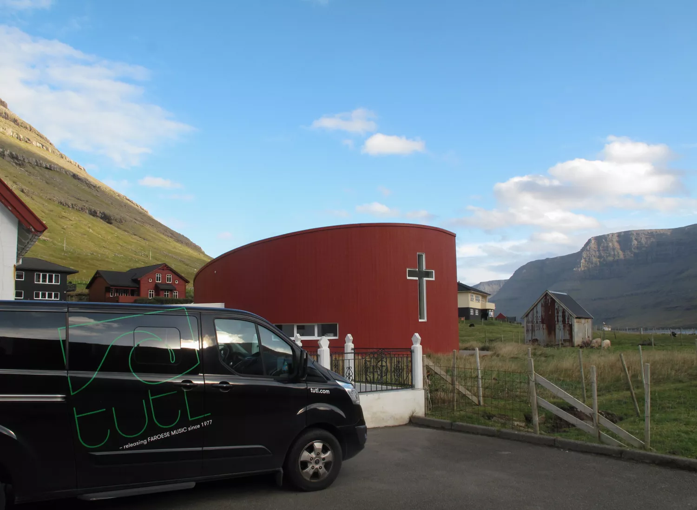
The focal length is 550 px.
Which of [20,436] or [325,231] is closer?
[20,436]

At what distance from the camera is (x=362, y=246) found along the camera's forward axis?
72.2 feet

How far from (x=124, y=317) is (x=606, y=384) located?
14.0 m

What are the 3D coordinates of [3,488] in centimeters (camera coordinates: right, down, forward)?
(-299, 202, 476)

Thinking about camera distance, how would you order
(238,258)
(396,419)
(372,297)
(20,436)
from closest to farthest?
(20,436), (396,419), (372,297), (238,258)

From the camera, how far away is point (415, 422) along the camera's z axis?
36.4 ft

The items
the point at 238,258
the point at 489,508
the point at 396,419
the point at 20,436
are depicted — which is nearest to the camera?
the point at 20,436

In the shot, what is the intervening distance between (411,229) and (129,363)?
1758cm

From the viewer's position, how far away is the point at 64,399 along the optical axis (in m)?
5.18

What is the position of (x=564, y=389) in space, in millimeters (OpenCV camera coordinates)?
(5703, 3567, 14516)

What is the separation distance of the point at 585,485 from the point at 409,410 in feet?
15.7

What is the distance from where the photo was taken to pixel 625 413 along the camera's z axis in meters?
12.0

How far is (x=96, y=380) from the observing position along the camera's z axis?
5.36 meters

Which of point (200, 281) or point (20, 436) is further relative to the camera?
point (200, 281)

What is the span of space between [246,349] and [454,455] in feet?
12.8

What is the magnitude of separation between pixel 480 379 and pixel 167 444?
833 centimetres

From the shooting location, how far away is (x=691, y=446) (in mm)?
8578

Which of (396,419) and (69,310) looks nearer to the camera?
(69,310)

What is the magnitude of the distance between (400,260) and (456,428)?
39.7 feet

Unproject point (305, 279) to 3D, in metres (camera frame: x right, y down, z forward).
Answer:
(-1.79, 1.03, 22.83)

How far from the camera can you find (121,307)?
5738 millimetres

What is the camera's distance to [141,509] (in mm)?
5801

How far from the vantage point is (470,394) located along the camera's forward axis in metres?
12.6
